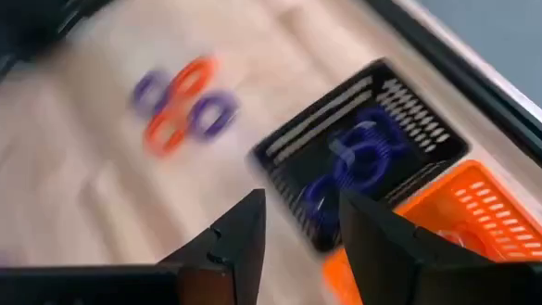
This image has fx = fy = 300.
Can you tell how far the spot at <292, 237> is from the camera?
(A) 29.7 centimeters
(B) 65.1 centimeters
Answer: A
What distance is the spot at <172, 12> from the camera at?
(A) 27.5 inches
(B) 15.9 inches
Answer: B
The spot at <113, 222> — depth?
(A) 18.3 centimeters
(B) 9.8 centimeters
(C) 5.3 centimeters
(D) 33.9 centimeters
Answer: D
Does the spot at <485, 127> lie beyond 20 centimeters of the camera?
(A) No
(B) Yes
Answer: B
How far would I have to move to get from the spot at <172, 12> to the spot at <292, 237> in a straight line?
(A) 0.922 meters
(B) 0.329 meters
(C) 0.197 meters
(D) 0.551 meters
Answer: B
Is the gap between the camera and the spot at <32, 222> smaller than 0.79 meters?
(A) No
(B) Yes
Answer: B
